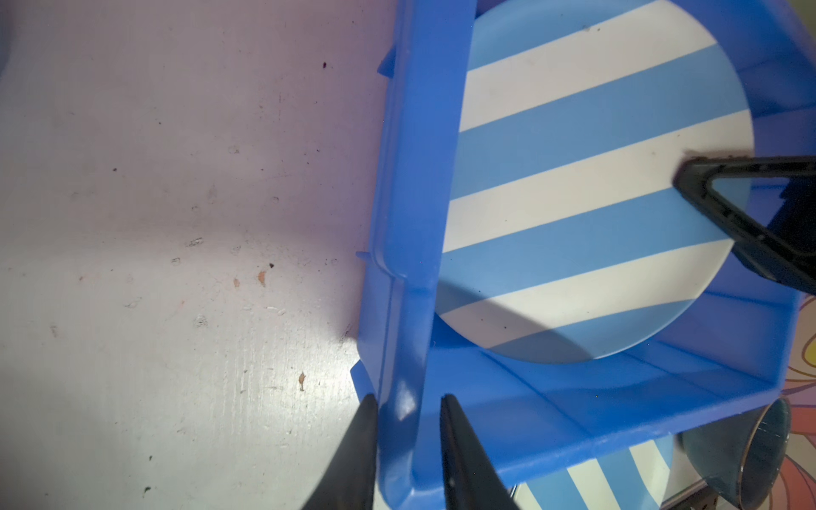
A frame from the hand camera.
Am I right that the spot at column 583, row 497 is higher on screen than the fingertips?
no
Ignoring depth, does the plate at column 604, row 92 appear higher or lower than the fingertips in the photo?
higher
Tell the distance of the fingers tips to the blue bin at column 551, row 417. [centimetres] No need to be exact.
9
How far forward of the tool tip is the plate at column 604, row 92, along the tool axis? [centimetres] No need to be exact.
11
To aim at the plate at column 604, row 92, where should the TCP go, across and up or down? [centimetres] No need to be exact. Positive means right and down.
[11, -9]
